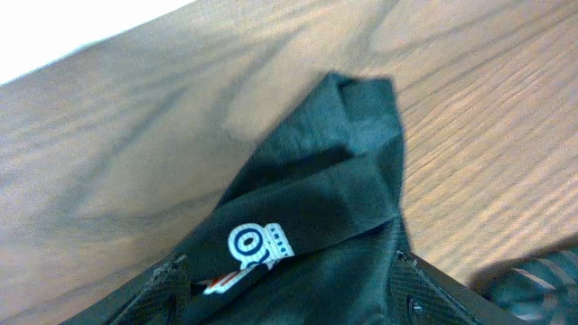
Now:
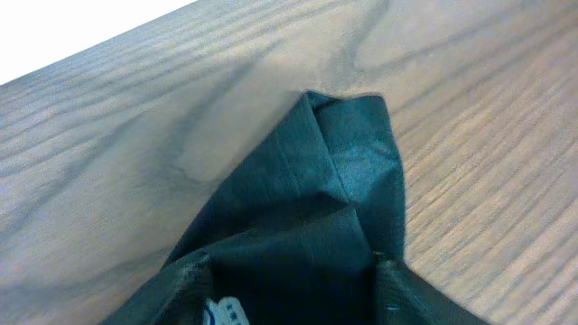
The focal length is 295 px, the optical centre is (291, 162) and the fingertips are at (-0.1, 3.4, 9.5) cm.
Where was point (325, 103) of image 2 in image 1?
[345, 83]
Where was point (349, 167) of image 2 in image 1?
[364, 132]
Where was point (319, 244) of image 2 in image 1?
[345, 185]
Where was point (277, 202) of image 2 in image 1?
[306, 158]
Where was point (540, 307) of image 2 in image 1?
[497, 243]
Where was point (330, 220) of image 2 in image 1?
[353, 169]
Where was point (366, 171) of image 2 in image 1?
[377, 136]
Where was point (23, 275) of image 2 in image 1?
[107, 207]
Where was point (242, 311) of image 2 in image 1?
[282, 233]
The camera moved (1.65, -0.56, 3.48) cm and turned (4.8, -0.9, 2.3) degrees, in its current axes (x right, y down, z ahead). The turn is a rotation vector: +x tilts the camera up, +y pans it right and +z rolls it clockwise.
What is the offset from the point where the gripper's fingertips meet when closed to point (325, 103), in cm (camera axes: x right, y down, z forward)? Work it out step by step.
Match in image 1: (345, 83)
Lens distortion: small
Corrected for the turn = (345, 83) rotated by (-4.8, 0.9, -2.3) degrees = (346, 107)
Shift in x = 346 − 325 = 21 px
Pixels from centre = 346 − 291 = 55 px
Depth = (focal length × move right − pixels from centre × move ahead) / shift = (295 × 1.65 − 55 × 3.48) / 21 = (486.75 − 191.4) / 21 = 295.35 / 21 = 14.1 cm
Right of the camera = (x − centre x) × depth / focal length = (325 − 291) × 14.1 / 295 = 1.6 cm
Down from the camera = (y − centre y) × depth / focal length = (103 − 162) × 14.1 / 295 = -2.8 cm
From the fingertips = (right, down, depth) − fingertips = (1.6, -2.8, 14.1) − (-0.1, 3.4, 9.5) = (1.7, -6.2, 4.6) cm
If I closed now, would that point be between the fingertips? no
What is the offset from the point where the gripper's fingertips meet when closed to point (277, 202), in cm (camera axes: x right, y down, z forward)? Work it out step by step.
Match in image 1: (306, 158)
Lens distortion: small
Corrected for the turn = (306, 158) rotated by (-4.8, 0.9, -2.3) degrees = (311, 182)
Shift in x = 311 − 277 = 34 px
Pixels from centre = 311 − 291 = 20 px
Depth = (focal length × move right − pixels from centre × move ahead) / shift = (295 × 1.65 − 20 × 3.48) / 34 = (486.75 − 69.6) / 34 = 417.15 / 34 = 12.3 cm
Right of the camera = (x − centre x) × depth / focal length = (277 − 291) × 12.3 / 295 = -0.6 cm
Down from the camera = (y − centre y) × depth / focal length = (202 − 162) × 12.3 / 295 = 1.7 cm
From the fingertips = (right, down, depth) − fingertips = (-0.6, 1.7, 12.3) − (-0.1, 3.4, 9.5) = (-0.5, -1.7, 2.8) cm
If I closed now, would that point be between the fingertips? no
